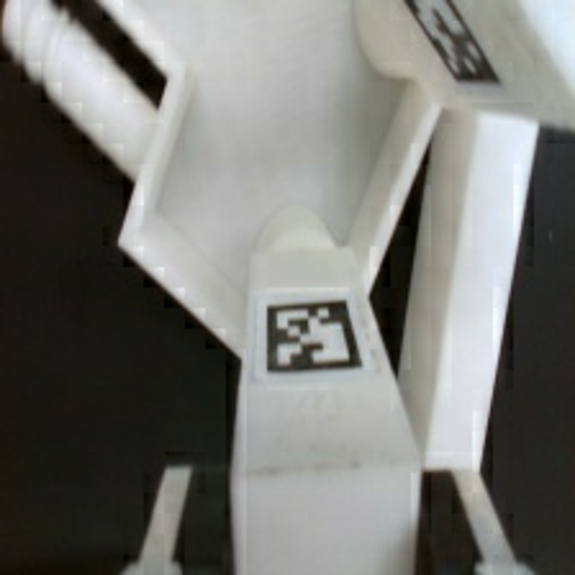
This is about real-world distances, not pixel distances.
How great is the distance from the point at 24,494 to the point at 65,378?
3.3 cm

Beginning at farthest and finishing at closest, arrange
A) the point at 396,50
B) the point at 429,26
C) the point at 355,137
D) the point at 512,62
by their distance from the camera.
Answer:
the point at 355,137 → the point at 396,50 → the point at 429,26 → the point at 512,62

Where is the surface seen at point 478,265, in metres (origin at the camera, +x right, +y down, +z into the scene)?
(0.061, -0.003, 0.132)

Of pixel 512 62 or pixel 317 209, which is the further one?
pixel 317 209

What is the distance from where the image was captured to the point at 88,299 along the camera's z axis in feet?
0.497

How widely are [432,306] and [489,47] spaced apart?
7.1 centimetres

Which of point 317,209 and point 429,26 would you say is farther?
point 317,209

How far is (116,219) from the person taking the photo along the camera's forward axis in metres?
0.148

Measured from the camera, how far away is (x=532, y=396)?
17.6cm

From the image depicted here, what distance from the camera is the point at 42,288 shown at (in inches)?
5.88

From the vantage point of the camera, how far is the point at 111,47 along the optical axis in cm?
13.9

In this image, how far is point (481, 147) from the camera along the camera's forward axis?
0.128 m

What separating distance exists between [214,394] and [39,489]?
0.072m

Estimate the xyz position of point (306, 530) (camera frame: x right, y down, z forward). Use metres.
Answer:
(0.003, 0.023, 0.067)

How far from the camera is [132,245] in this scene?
12.3 cm

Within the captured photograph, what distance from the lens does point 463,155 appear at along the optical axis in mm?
133

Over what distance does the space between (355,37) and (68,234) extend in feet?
0.365

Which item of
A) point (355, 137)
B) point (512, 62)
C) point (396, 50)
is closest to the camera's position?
point (512, 62)

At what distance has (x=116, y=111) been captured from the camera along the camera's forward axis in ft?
0.417

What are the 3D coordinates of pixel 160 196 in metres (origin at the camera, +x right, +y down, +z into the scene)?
(-0.047, -0.018, 0.147)

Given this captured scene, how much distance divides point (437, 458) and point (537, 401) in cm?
6.6

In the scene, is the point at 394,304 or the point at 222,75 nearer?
the point at 222,75

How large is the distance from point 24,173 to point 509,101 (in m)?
0.151
